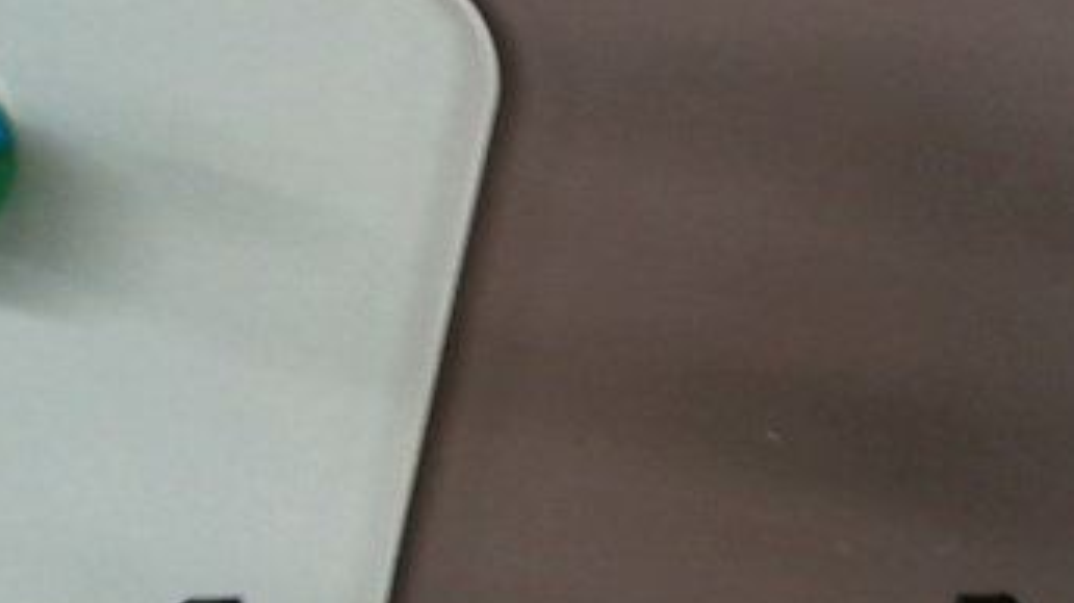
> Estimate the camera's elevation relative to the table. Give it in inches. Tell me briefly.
The camera is at 13.6 in.
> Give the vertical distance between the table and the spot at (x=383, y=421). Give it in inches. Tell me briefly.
It's 0.0 in up.
